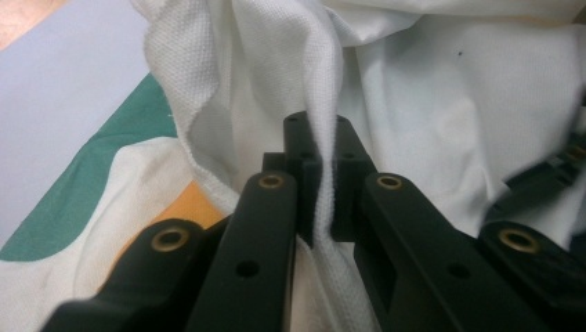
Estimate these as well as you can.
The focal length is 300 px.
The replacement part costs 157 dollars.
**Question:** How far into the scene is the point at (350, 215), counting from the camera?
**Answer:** It's 8.9 cm away.

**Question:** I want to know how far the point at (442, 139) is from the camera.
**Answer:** The depth is 16.8 cm.

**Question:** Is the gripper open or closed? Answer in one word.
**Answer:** Closed

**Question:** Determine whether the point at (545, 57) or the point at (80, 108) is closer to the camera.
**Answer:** Closer: the point at (545, 57)

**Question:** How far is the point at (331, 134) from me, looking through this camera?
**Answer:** Approximately 9.8 cm.

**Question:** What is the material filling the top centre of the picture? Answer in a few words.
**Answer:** White fabric

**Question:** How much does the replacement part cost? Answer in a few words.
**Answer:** 157 dollars

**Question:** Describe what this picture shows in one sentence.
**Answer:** A black robotic gripper is pinching a fold of white cloth, with green and orange patches visible on the fabric at the left.

